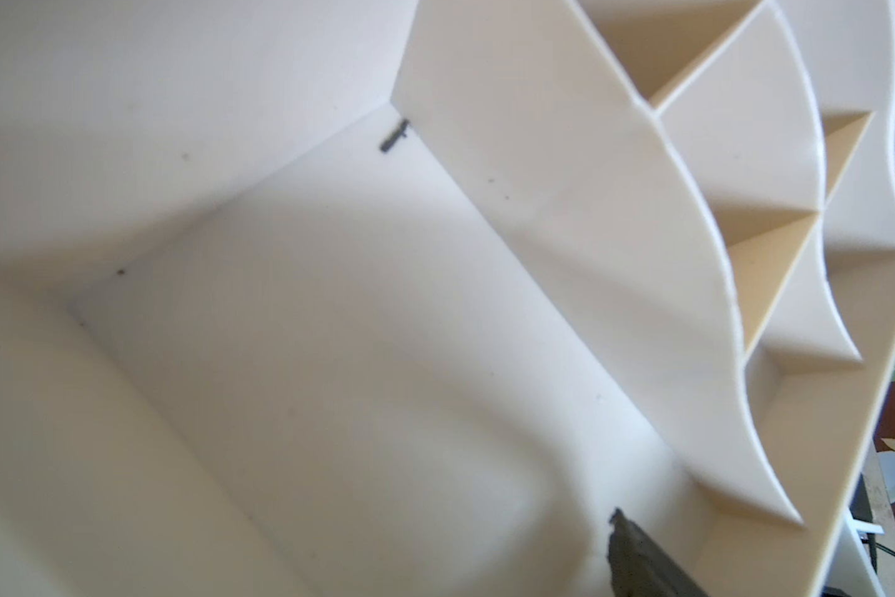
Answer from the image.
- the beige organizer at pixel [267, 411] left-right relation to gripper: left
